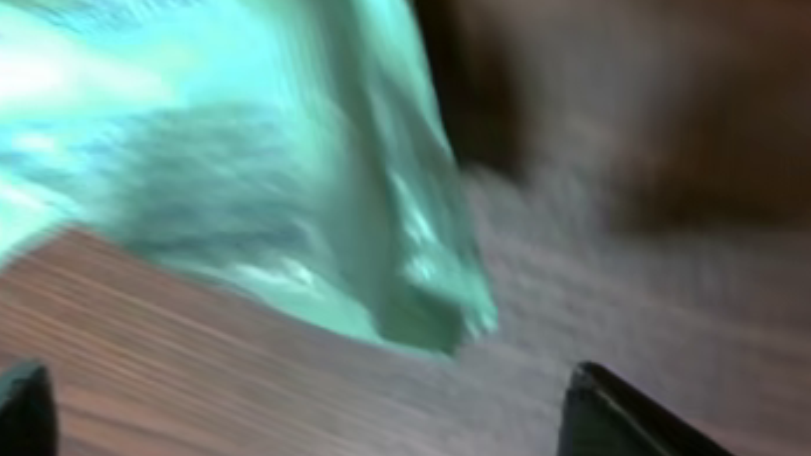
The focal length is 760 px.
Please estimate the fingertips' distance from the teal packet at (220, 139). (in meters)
0.03

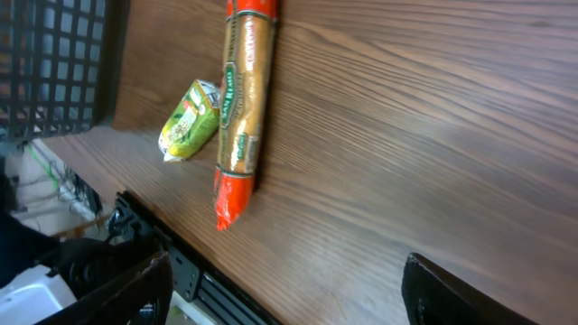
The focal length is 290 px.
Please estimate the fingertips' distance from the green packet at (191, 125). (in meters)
0.35

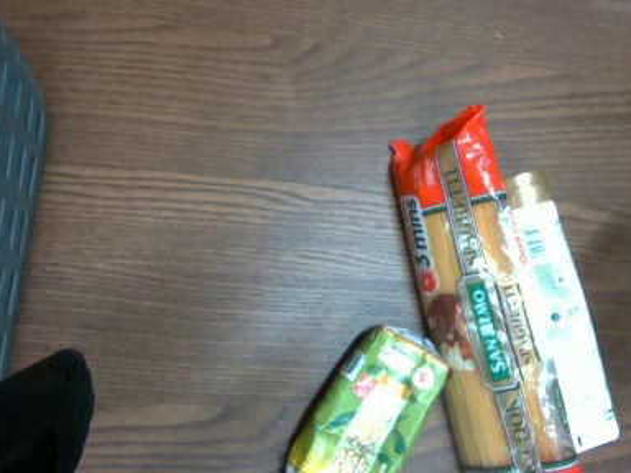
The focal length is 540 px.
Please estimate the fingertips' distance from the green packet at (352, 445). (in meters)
0.29

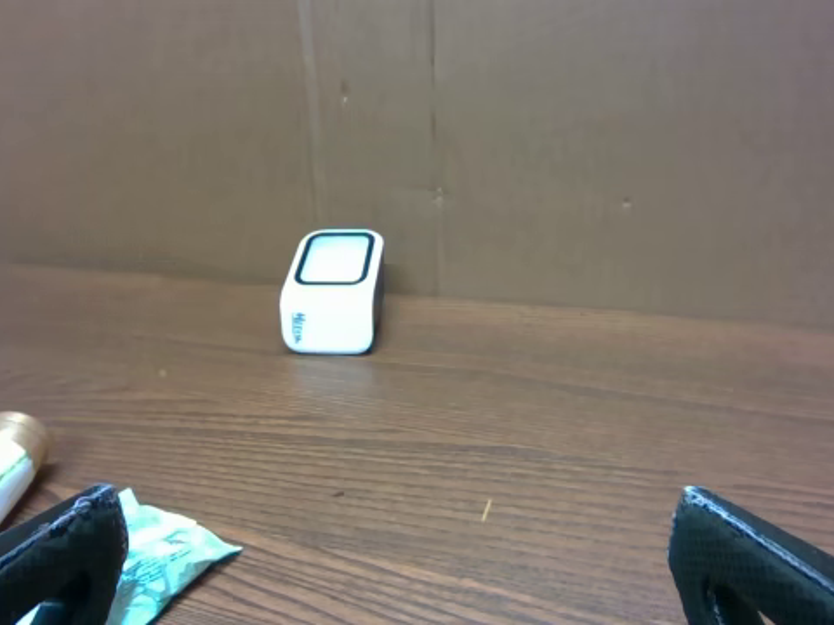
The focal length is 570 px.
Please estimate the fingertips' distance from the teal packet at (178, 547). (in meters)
0.26

